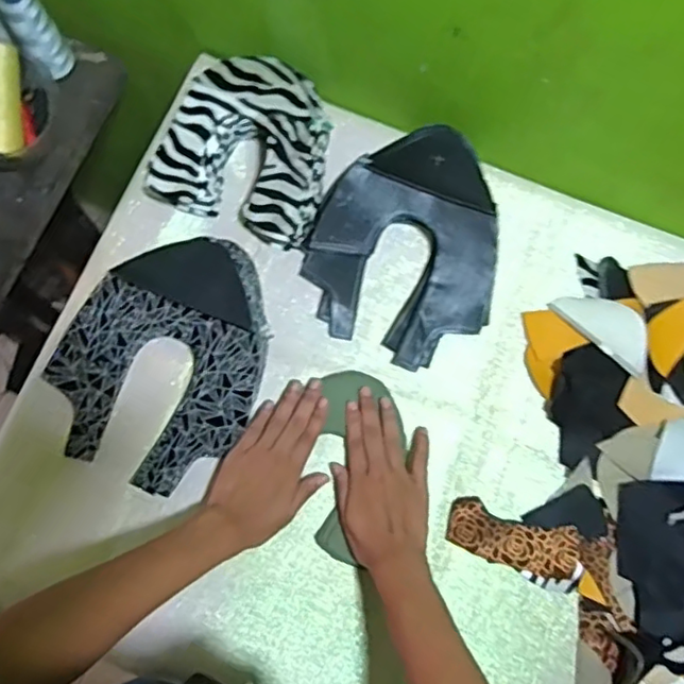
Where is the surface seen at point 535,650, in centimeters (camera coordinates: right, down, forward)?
(18.1, 28.7, 61.4)

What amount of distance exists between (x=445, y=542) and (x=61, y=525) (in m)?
0.361

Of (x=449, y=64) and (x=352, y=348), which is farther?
(x=352, y=348)

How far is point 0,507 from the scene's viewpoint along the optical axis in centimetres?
60.5

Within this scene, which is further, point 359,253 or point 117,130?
point 117,130

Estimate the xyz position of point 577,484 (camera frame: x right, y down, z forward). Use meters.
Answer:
(0.230, 0.140, 0.645)

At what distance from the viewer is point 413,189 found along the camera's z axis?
662 mm

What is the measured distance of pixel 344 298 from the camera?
2.212 ft

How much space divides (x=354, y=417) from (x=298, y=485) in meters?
0.083

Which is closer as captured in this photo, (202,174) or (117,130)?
(202,174)

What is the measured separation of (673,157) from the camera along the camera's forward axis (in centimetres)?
62.7

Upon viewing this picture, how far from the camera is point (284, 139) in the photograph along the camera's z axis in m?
0.649

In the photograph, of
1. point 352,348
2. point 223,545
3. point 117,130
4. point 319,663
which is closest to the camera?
point 223,545

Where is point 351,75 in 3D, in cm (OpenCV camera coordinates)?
(0.9, -27.5, 68.2)

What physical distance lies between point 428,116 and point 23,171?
0.433 meters

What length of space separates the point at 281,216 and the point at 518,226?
25.5cm

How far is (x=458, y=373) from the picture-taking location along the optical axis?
0.663 metres

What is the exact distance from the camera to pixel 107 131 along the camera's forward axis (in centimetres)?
104.2

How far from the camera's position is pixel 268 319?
2.218ft

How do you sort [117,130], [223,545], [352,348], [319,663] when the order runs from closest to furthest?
[223,545] → [319,663] → [352,348] → [117,130]

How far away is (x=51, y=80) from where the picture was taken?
702mm

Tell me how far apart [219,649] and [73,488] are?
20.2 centimetres

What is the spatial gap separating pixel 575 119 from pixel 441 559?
0.431 m
